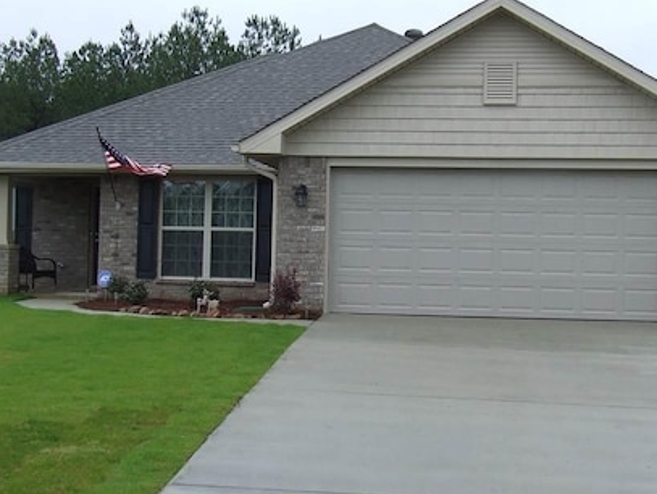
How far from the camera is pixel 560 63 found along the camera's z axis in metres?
13.3

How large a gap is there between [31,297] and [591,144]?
10257 mm

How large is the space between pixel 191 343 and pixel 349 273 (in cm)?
366

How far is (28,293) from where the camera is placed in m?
17.2

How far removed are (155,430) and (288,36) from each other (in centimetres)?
4902

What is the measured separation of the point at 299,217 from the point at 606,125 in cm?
488

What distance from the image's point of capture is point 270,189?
15.4 meters

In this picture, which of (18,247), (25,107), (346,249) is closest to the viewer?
(346,249)

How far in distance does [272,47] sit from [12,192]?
3777cm

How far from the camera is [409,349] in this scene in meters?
10.9

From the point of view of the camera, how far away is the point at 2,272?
55.6 ft

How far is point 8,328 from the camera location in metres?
12.0

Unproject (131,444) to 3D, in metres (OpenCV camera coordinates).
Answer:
(-1.45, 1.46, 6.54)

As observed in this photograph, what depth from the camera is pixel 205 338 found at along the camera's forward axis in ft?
37.0

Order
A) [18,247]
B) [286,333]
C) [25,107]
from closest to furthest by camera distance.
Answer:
[286,333] → [18,247] → [25,107]

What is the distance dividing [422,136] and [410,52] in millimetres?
1285

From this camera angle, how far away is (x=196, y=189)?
15734mm

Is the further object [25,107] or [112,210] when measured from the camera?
[25,107]

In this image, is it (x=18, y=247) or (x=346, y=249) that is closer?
(x=346, y=249)

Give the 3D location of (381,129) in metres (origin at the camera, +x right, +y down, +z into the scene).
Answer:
(0.83, -1.81, 13.63)

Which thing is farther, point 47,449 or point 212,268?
point 212,268

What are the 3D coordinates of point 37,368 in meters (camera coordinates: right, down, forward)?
(-3.02, 1.27, 9.26)

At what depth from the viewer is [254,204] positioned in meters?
15.4
